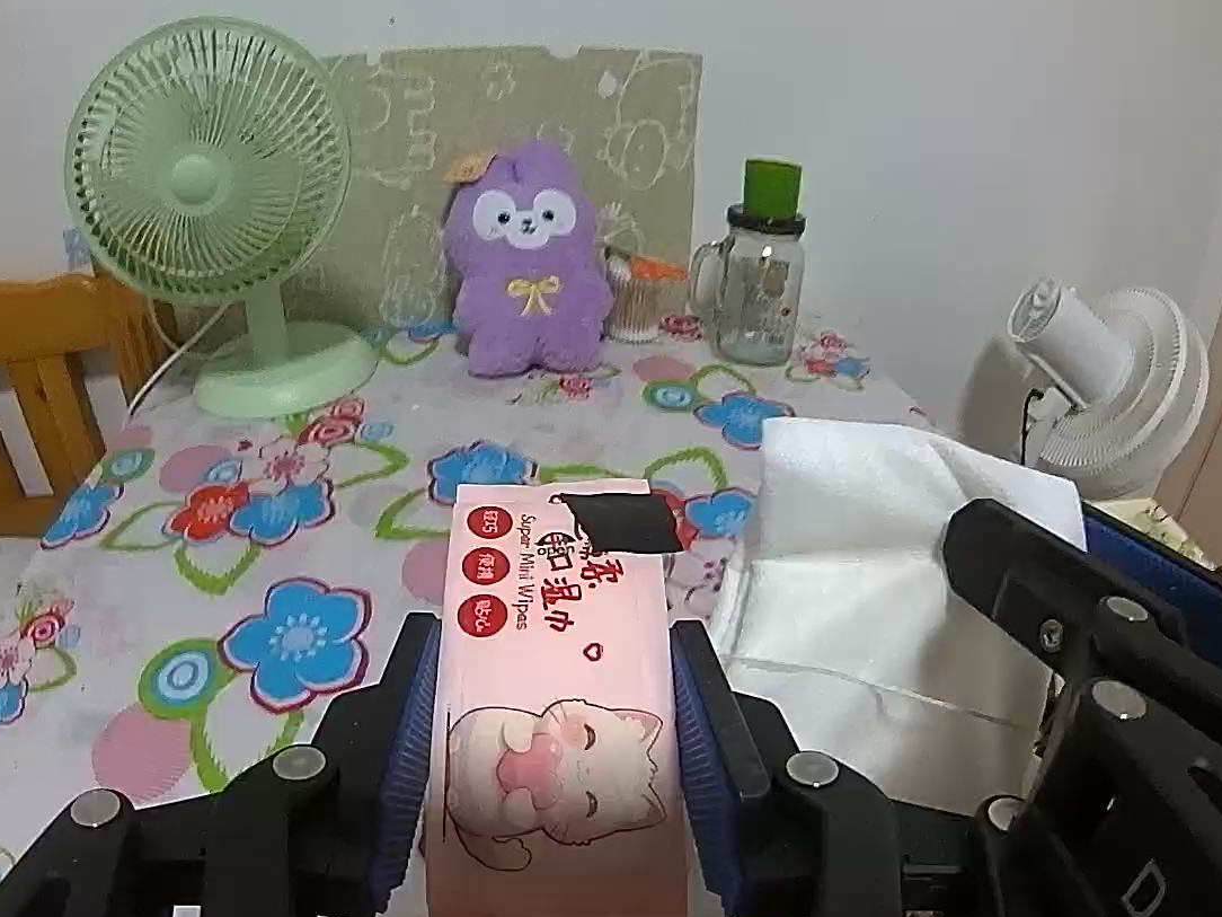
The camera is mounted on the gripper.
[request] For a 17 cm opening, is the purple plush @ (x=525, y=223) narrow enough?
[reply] yes
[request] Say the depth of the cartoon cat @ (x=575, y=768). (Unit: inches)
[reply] 4.0 in
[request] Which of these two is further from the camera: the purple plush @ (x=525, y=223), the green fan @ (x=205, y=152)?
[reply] the purple plush
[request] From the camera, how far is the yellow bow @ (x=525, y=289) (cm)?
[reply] 58.4 cm
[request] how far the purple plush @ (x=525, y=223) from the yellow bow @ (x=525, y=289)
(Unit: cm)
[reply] 6.2 cm
